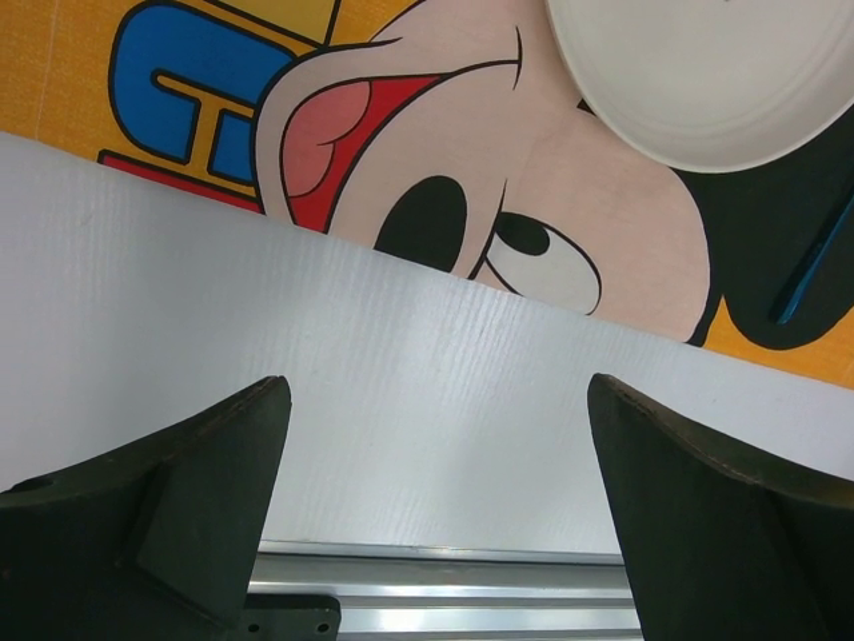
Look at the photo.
**Question:** Suppose the blue utensil at 817,261 is to be moved into the rail at 441,588's column of the photo. Is the needed shift toward the right?
**Answer:** No.

**Question:** Which piece, left or right, would the blue utensil at 817,261 land in if the picture were sliced top to bottom at a point between the blue utensil at 817,261 and the rail at 441,588?
**Answer:** Right.

